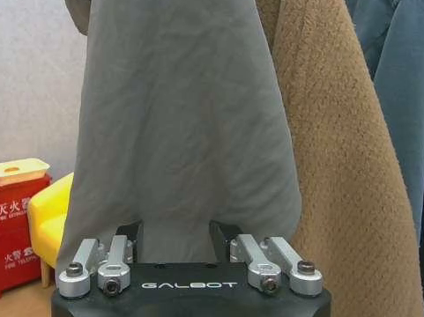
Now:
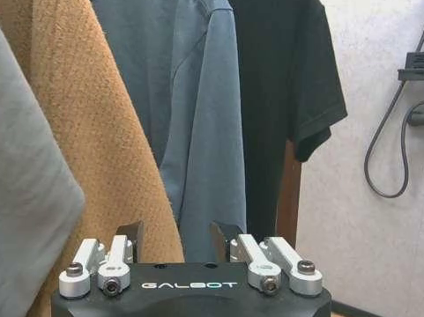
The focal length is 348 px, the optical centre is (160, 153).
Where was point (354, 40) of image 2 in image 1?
out of view
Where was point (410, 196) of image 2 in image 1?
out of view
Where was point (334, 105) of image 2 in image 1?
out of view
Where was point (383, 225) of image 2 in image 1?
out of view
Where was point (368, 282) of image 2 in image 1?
out of view
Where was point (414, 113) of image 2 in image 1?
out of view
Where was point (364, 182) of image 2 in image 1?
out of view
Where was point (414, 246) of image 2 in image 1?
out of view
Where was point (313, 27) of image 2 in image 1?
out of view
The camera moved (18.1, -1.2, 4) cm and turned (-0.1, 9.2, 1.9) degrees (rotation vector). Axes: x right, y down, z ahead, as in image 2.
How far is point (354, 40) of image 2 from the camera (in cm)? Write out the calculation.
In image 1: out of view, so can't triangulate
Estimated depth ≈ 140.8 cm
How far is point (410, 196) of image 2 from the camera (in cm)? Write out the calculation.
In image 1: out of view, so can't triangulate
Estimated depth ≈ 137.9 cm
